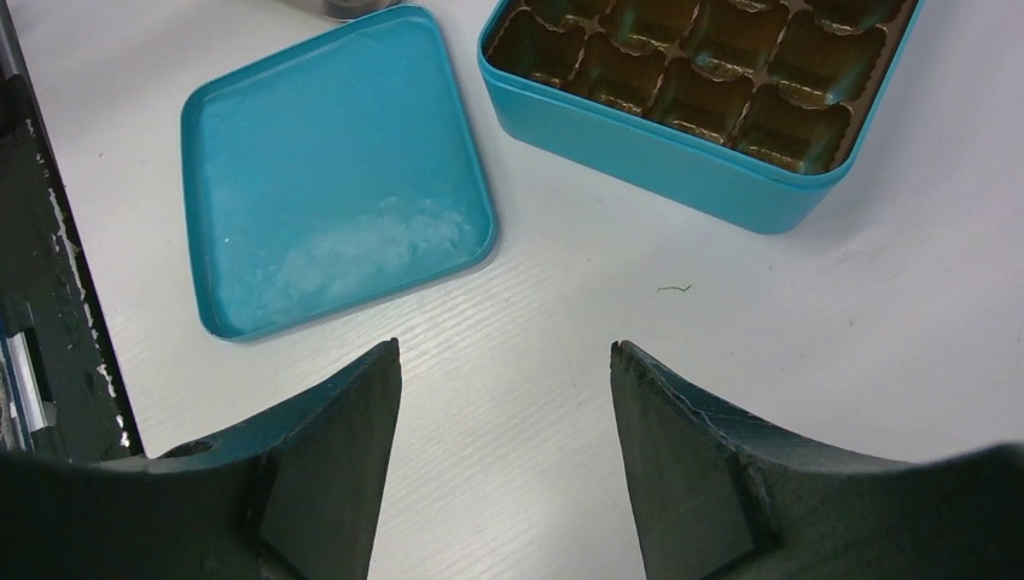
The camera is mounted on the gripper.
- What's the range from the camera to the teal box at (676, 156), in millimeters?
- 241 millimeters
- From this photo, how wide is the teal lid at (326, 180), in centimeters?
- 19.1 centimeters
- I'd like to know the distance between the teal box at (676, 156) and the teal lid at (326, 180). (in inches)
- 8.2 inches
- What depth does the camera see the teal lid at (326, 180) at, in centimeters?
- 32.4 centimeters
